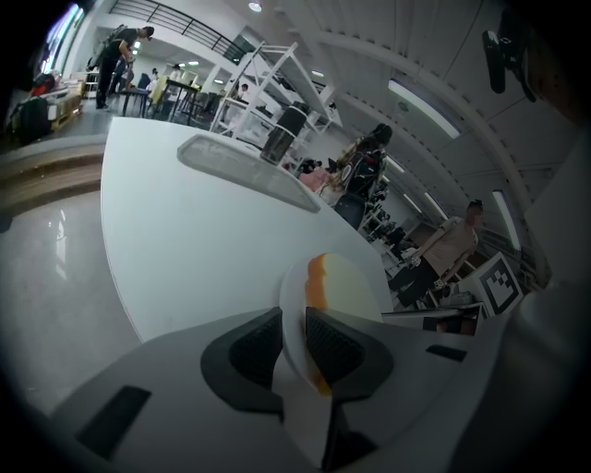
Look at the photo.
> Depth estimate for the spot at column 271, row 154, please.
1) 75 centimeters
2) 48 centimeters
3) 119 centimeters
2) 48 centimeters
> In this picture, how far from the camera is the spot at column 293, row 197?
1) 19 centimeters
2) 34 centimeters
2) 34 centimeters
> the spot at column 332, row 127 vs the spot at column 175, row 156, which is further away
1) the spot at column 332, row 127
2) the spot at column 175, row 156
1) the spot at column 332, row 127
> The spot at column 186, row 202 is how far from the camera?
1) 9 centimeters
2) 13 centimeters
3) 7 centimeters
2) 13 centimeters
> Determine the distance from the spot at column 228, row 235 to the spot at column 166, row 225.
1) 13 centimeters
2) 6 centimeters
2) 6 centimeters
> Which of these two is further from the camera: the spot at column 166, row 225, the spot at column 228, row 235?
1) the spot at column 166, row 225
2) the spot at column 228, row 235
2) the spot at column 228, row 235
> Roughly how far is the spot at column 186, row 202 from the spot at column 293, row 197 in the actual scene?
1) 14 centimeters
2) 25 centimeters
2) 25 centimeters
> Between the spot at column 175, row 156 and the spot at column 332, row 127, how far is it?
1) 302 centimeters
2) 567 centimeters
2) 567 centimeters
